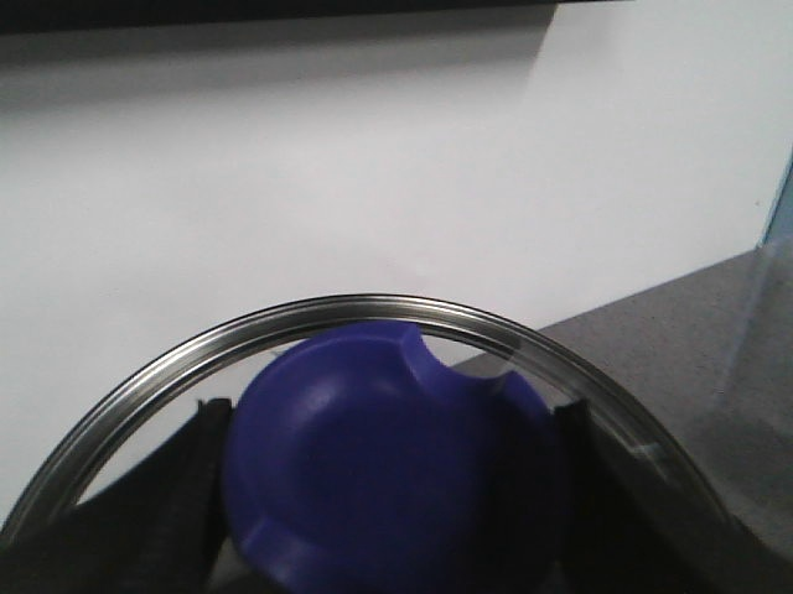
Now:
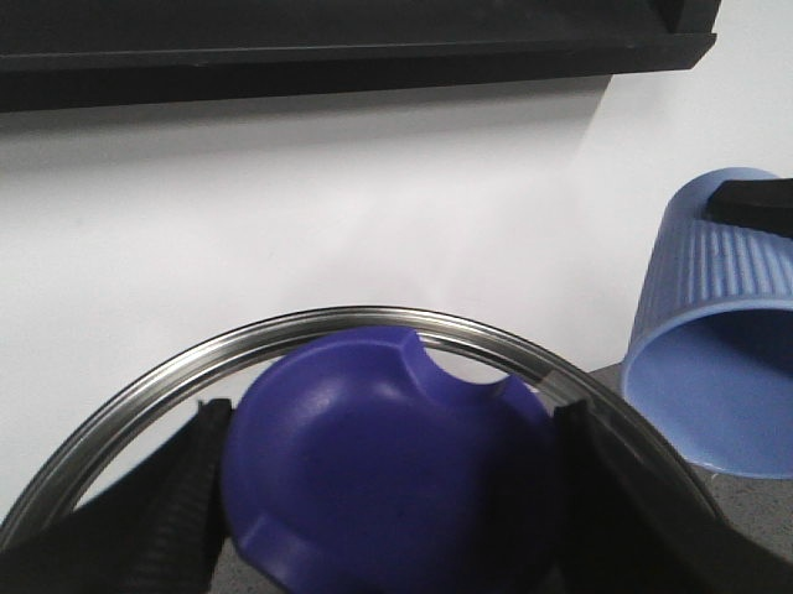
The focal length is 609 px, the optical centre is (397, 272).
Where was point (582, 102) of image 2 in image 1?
[527, 38]
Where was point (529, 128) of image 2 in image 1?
[470, 68]
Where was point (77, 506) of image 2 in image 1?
on the gripper
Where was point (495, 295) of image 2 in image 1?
[441, 248]
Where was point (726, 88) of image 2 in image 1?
[673, 23]
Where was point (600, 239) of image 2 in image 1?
[548, 186]
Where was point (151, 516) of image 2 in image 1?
on the gripper
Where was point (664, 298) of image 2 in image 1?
moved
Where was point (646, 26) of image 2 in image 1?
out of view
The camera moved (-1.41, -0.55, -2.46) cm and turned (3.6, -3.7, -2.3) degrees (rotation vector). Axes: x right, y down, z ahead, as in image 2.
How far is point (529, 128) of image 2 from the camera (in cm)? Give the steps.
Same point in image 1: (470, 68)
Lens distortion: small
Corrected for the turn = (470, 68) rotated by (-3.6, 3.7, 2.3) degrees = (516, 112)
Shift in y = 112 - 128 = -16 px
Pixels from centre = 112 - 272 = -160 px
Depth = (focal length · move down - pixels from centre · move ahead) / shift = (609 · (-0.55) - (-160) · (-2.46)) / (-16) = (-334.95 - 393.6) / (-16) = -728.55 / (-16) = 45.5 cm
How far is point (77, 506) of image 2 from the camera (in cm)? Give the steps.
Same point in image 1: it moves with the camera, so can't triangulate
Depth ≈ 7.2 cm
